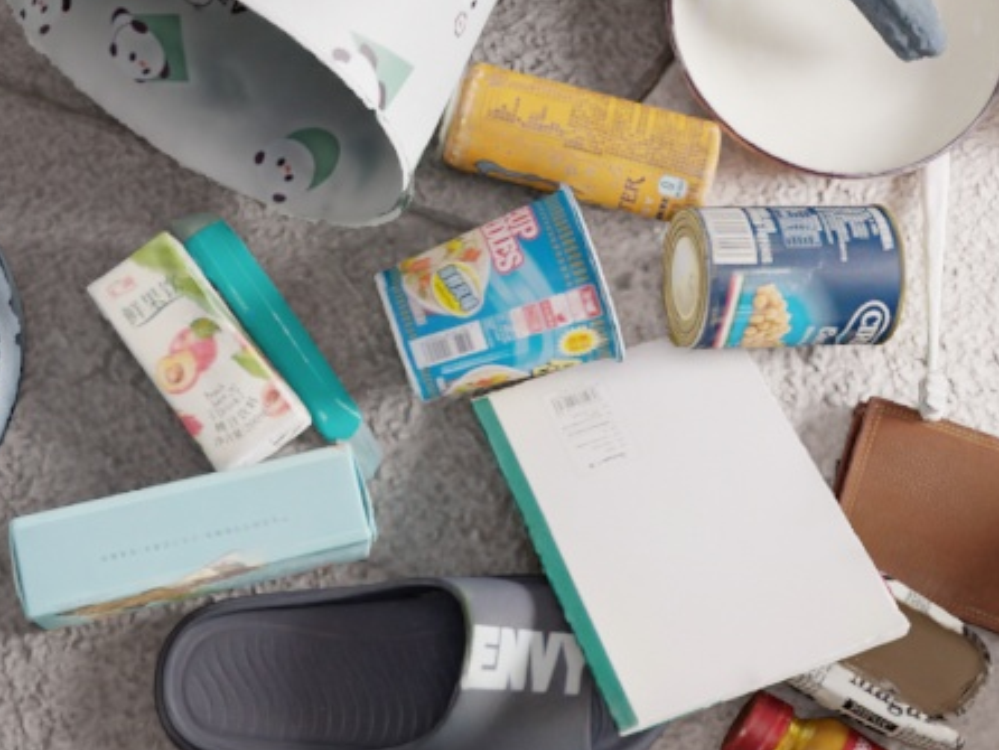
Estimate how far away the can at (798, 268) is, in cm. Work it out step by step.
Edge pixels: (663, 277), (903, 277)
True span ≈ 12.5 cm
Span in the image = 903 - 663 = 240 px
Focal length ≈ 2060 px
Distance = focal length * true span / span in the image = 2060 * 12.5 / 240 = 107.3 cm
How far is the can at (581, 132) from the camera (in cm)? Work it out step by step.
Edge pixels: (449, 110), (713, 177)
True span ≈ 14.5 cm
Span in the image = sqrt((713 - 449)^2 + (177 - 110)^2) = 272 px
Distance = focal length * true span / span in the image = 2060 * 14.5 / 272 = 109.8 cm
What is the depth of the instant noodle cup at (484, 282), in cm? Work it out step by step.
Edge pixels: (395, 342), (603, 270)
True span ≈ 11.3 cm
Span in the image = sqrt((603 - 395)^2 + (342 - 270)^2) = 220 px
Distance = focal length * true span / span in the image = 2060 * 11.3 / 220 = 105.8 cm
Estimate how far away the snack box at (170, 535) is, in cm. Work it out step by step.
Edge pixels: (15, 581), (371, 498)
True span ≈ 18.1 cm
Span in the image = sqrt((371 - 15)^2 + (581 - 498)^2) = 366 px
Distance = focal length * true span / span in the image = 2060 * 18.1 / 366 = 101.9 cm
